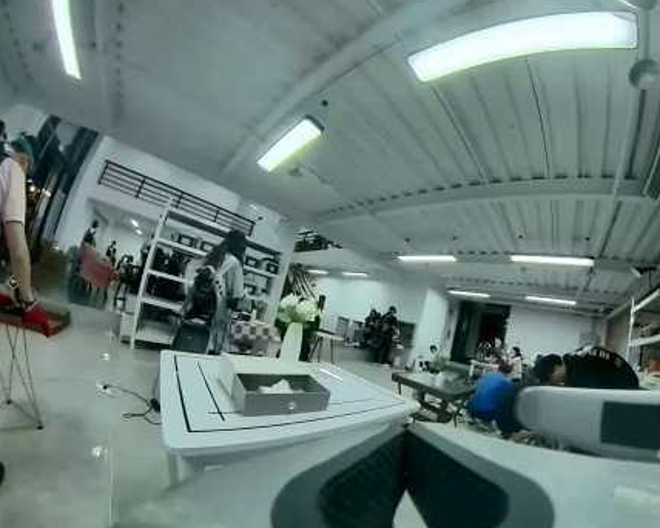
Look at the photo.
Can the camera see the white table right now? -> yes
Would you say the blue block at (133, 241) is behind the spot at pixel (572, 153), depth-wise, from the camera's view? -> blue block not found
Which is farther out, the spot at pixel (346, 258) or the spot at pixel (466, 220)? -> the spot at pixel (346, 258)
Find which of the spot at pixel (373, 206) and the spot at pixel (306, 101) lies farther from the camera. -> the spot at pixel (373, 206)
